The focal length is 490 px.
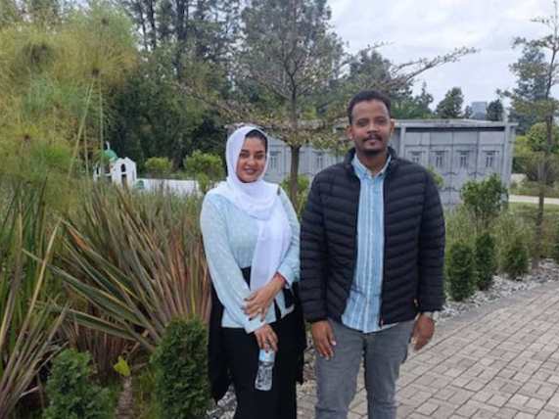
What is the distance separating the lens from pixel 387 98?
2080 millimetres

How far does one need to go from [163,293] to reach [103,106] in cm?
217

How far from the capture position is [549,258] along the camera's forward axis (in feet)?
25.9

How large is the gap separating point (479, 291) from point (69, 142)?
5.04m

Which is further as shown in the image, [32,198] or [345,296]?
[32,198]

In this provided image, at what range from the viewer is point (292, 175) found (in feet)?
16.9

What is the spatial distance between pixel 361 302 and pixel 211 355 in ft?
2.30

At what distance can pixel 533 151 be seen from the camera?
8.90 m

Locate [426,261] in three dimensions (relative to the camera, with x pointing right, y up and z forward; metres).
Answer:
(0.65, -0.23, 2.15)

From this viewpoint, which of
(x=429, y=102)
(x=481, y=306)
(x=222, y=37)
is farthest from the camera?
(x=429, y=102)

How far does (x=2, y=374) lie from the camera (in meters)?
2.52

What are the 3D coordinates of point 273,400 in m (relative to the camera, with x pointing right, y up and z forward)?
(-0.03, -0.83, 2.13)

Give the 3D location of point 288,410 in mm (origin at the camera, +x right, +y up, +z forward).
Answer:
(41, -932, 2271)

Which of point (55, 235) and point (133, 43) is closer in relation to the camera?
point (55, 235)

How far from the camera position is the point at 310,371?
3.62 metres

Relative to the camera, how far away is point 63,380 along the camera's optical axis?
81.6 inches

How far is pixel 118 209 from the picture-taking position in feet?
12.0

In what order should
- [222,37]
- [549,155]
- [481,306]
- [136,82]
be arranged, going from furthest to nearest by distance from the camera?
[222,37], [136,82], [549,155], [481,306]

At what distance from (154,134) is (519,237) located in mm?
16536

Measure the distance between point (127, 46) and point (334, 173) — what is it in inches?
97.8

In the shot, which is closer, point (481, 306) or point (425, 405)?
point (425, 405)

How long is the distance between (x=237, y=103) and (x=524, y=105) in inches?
172

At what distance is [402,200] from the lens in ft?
6.79
